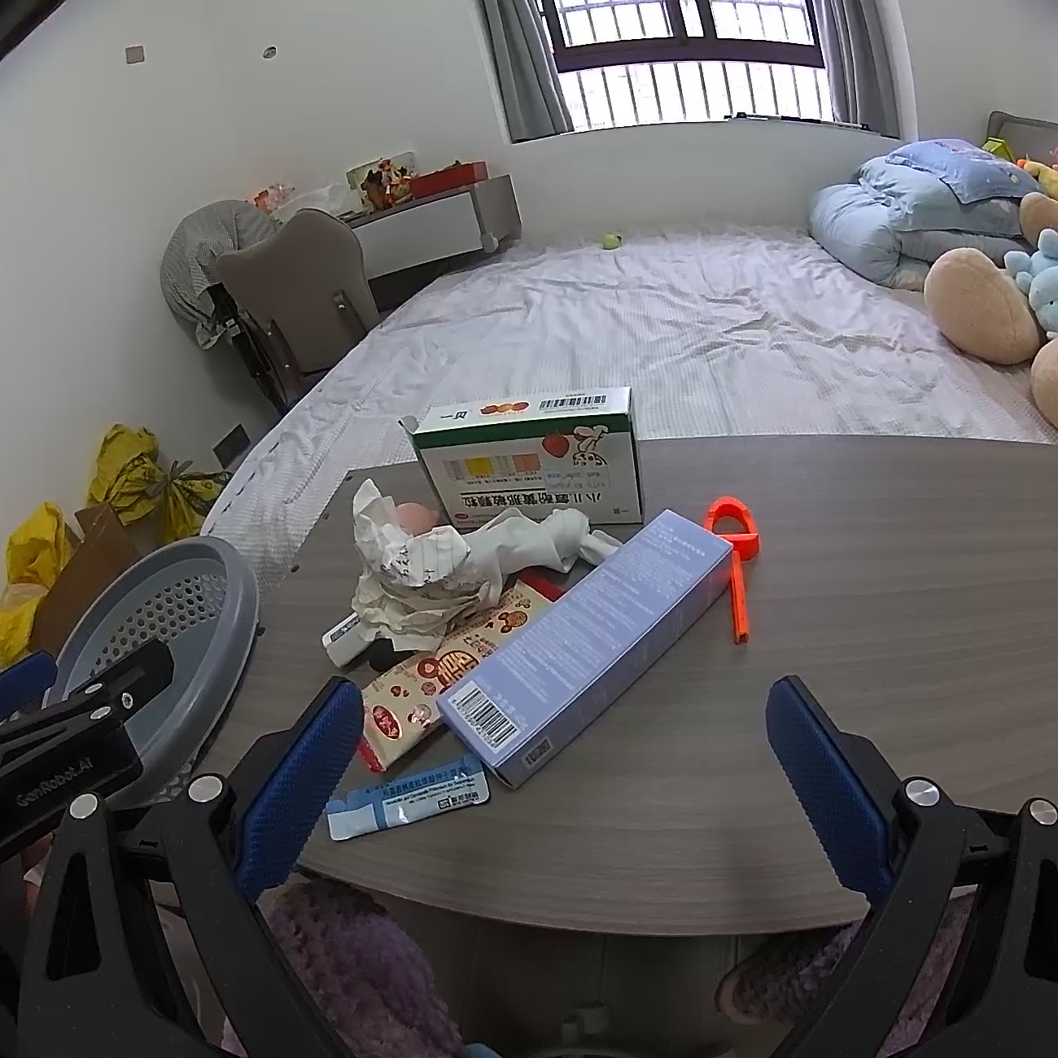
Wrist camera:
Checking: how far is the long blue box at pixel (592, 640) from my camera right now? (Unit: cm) 21.3
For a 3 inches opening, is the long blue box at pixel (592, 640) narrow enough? yes
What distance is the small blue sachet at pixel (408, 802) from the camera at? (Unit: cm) 20.1
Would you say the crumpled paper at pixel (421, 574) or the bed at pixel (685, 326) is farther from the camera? bed
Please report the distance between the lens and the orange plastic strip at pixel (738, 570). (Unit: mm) 252
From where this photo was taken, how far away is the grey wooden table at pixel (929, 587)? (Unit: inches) 8.9
